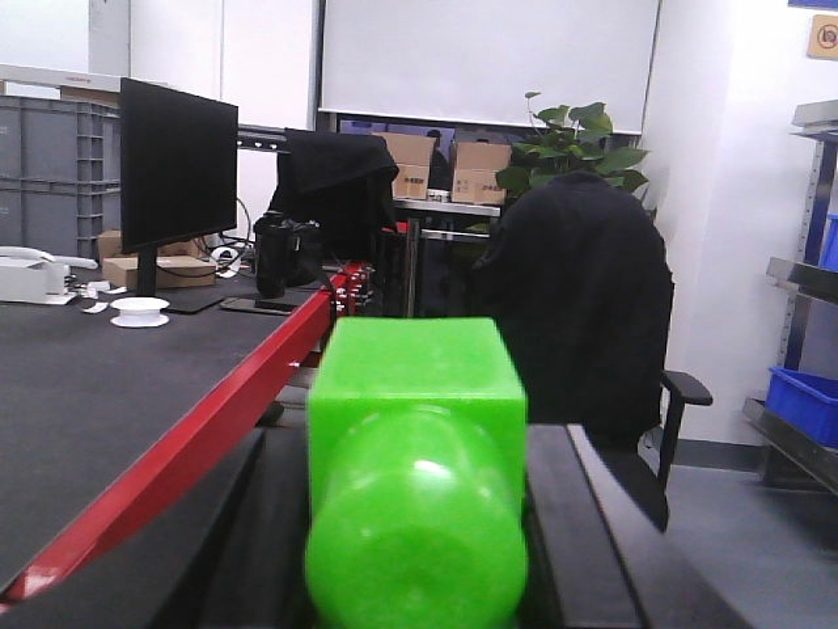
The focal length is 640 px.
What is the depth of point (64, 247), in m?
1.769
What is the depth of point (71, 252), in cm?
177.2
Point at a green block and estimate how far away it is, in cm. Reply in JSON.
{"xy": [414, 393], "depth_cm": 8.4}
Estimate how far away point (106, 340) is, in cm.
113.4
